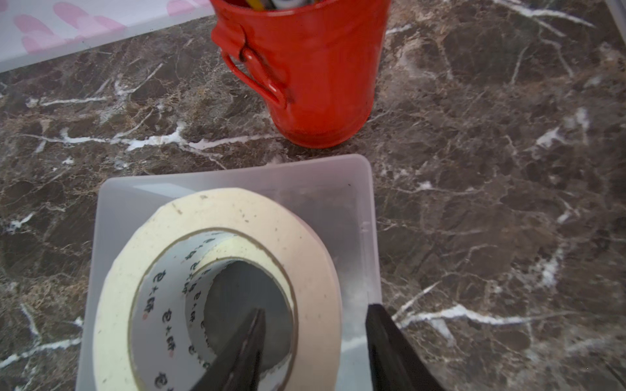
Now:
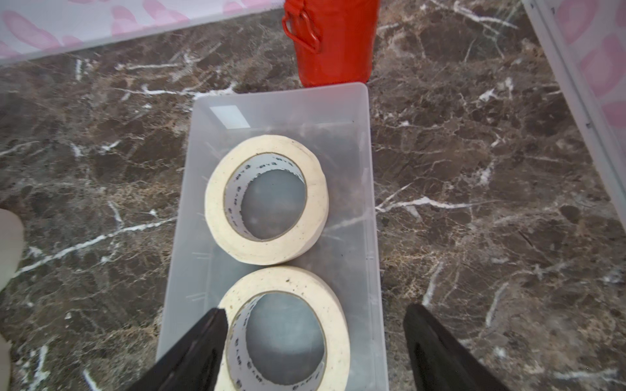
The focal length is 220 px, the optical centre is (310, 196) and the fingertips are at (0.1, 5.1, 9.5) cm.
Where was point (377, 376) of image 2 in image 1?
out of view
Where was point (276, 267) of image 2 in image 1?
out of view
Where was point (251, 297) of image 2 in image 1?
out of view
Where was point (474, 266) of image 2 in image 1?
out of view
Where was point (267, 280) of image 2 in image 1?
out of view
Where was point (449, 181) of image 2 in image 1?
[494, 280]
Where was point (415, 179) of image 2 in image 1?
[443, 276]
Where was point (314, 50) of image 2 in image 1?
[277, 103]
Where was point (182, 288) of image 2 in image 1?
out of view
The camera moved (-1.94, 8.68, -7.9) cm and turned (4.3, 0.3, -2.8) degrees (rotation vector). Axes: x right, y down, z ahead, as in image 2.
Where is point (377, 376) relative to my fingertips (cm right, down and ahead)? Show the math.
Same point in image 1: out of view, so can't triangulate
Estimated depth ~ 18.7 cm
Right of the camera ~ 5.7 cm
Down from the camera ~ 14.3 cm
From the fingertips = (right, down, depth) - fingertips = (5.7, 14.3, 18.7) - (0.1, 5.1, 9.5) = (5.6, 9.2, 9.2) cm
Between the fingers? no
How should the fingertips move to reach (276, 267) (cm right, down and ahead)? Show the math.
Same point in image 1: out of view, so can't triangulate
Estimated depth ~ 18.8 cm
Right of the camera ~ -2.9 cm
Down from the camera ~ 5.7 cm
From the fingertips = (right, down, depth) - fingertips = (-2.9, 5.7, 18.8) - (0.1, 5.1, 9.5) = (-3.0, 0.6, 9.3) cm
Between the fingers? no
